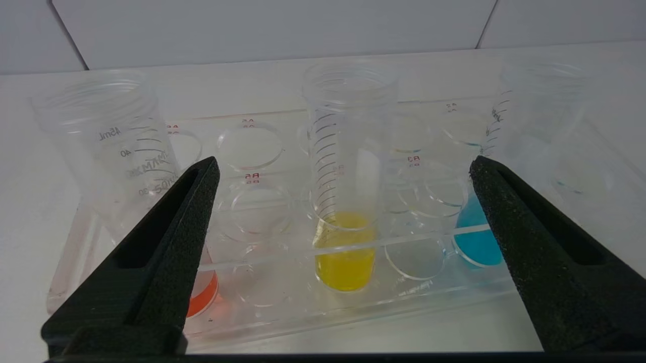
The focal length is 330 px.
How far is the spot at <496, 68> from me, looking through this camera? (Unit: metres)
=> 0.34 metres.
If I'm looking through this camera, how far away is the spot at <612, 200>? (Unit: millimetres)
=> 236 millimetres.
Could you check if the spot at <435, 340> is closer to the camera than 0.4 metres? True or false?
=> True.
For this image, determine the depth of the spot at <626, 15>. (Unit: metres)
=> 0.34 metres.
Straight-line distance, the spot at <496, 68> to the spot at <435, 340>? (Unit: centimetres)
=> 29 centimetres.
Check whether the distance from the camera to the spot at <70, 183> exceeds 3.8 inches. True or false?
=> True.
